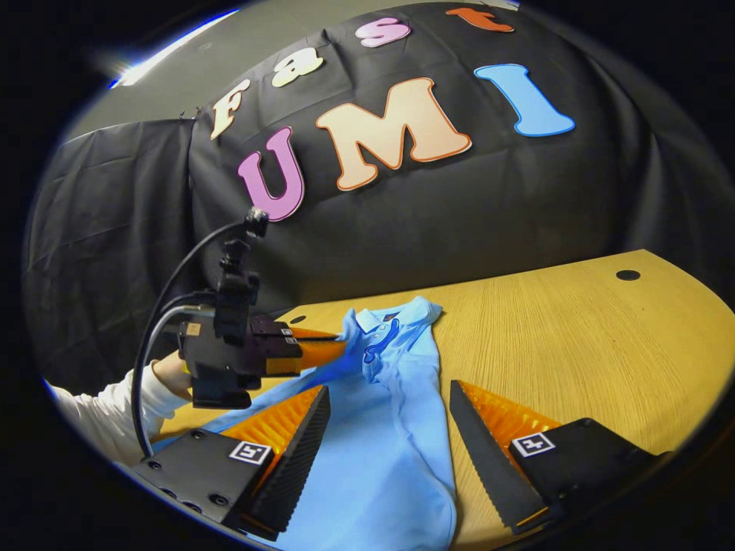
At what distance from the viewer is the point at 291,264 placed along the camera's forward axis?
77.0cm

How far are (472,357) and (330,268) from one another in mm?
526

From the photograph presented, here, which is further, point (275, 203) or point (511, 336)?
point (275, 203)

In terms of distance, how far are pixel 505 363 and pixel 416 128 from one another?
586 mm

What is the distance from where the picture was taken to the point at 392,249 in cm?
62.8

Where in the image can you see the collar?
(380, 321)

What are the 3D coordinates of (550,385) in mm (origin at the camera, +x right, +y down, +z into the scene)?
(191, 131, 179)

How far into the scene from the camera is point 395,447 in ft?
0.597

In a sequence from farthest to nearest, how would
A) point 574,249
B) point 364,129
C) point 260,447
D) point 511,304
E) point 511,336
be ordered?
point 364,129, point 574,249, point 511,304, point 511,336, point 260,447

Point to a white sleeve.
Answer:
(104, 417)

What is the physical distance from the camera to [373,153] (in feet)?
1.804

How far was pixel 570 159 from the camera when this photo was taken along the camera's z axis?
35.5cm

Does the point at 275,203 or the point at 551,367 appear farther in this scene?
the point at 275,203

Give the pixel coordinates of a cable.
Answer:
(181, 262)

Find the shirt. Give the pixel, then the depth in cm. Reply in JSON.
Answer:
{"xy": [387, 459], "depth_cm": 16.8}

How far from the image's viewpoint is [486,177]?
18.51 inches

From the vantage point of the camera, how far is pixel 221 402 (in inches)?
7.06

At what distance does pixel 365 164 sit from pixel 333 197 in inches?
5.20

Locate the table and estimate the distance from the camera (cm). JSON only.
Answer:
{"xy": [586, 344], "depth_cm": 20.2}

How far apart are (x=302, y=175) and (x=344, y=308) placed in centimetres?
45.0

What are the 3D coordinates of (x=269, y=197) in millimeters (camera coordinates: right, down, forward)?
(-318, -282, 708)

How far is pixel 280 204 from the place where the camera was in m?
0.700
